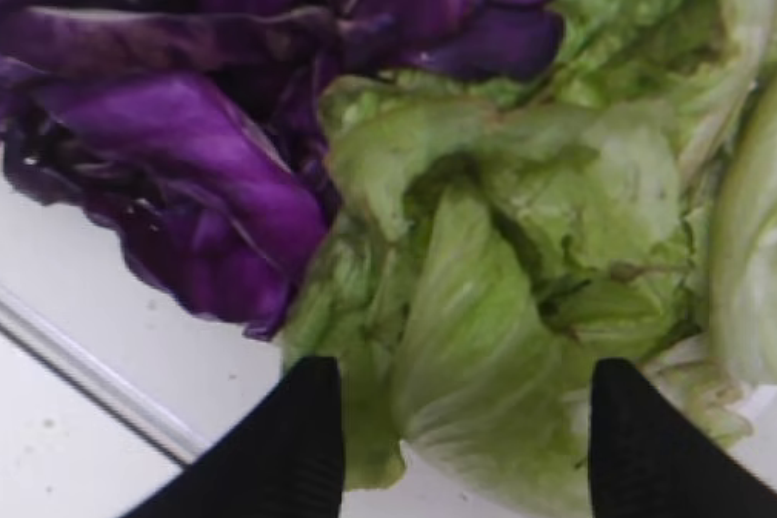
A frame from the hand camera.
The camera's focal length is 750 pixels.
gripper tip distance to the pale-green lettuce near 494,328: 15 millimeters
